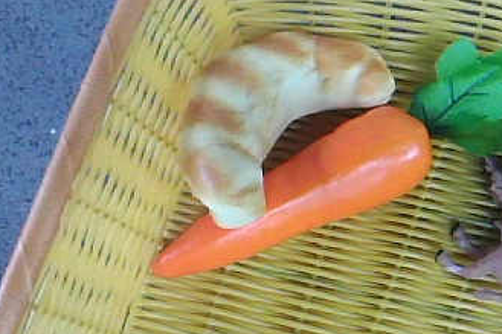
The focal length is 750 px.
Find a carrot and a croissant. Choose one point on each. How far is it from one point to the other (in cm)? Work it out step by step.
Carrot: pixel (374, 157), depth ≈ 33.4 cm
Croissant: pixel (286, 77), depth ≈ 34.0 cm
Gap across the image ≈ 5.4 cm
Depth gap = 34.0 - 33.4 = 0.6 cm
Total distance = √(gap across the image² + depth gap²) = √(5.4² + 0.6²) = 5.4 cm
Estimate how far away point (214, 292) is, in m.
0.358
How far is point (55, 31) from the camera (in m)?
0.401
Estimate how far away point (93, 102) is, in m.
0.316
